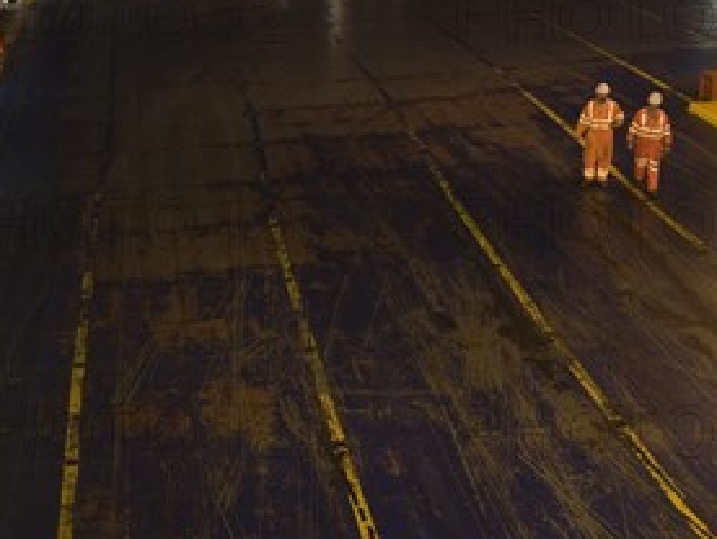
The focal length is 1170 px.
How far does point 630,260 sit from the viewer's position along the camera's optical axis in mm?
12741

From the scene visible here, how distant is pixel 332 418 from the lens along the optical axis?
31.6ft

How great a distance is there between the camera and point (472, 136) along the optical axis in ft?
55.6

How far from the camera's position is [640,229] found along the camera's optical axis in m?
13.5

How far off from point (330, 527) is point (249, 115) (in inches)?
431

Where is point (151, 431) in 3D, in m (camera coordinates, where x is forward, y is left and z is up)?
(9.37, 1.68, -1.32)

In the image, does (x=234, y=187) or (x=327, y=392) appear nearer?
(x=327, y=392)

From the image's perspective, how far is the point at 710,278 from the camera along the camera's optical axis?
12304 mm

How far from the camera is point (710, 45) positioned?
71.8 ft

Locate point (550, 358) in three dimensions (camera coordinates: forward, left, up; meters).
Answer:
(10.70, -1.67, -0.79)

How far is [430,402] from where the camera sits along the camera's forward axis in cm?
993

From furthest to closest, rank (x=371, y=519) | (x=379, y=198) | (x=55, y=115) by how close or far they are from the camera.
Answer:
(x=55, y=115), (x=379, y=198), (x=371, y=519)

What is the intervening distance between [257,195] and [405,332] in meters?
4.24

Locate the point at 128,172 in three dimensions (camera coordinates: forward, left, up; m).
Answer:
(15.67, 3.14, 1.33)

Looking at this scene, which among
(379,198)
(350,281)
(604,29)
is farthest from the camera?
(604,29)

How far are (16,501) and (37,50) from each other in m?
16.3

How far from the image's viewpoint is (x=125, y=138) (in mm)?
17156

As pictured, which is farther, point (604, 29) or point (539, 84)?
point (604, 29)

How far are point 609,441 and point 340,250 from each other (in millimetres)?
4505

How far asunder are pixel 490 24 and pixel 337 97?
6028 millimetres

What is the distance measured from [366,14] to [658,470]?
17.7 meters

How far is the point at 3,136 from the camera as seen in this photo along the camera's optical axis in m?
17.3

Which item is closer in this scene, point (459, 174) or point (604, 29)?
point (459, 174)
